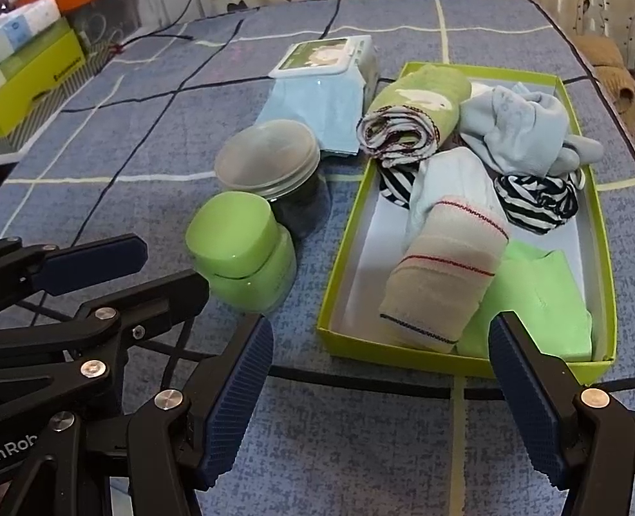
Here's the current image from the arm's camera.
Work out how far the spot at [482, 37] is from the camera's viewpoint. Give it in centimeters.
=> 41.8 cm
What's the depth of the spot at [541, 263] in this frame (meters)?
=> 0.208 m
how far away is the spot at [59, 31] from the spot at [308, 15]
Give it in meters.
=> 0.527 m
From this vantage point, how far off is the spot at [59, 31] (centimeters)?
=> 58.3 cm
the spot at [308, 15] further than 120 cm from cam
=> no
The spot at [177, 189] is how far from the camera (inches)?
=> 13.2 in
